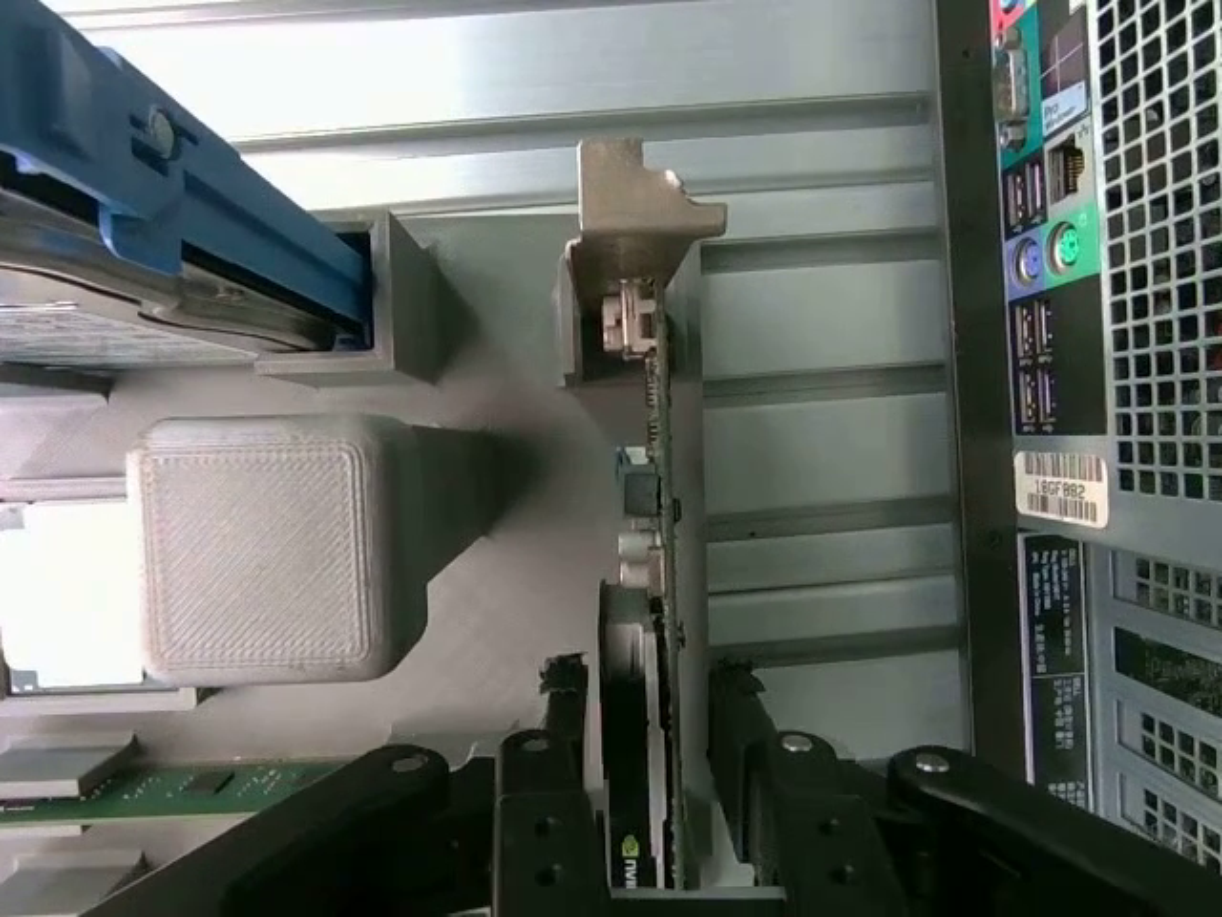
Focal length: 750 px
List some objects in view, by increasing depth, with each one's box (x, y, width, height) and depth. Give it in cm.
1. white plastic box: [128, 415, 361, 271], 7.7 cm
2. green circuit board: [0, 760, 342, 69], 20.2 cm

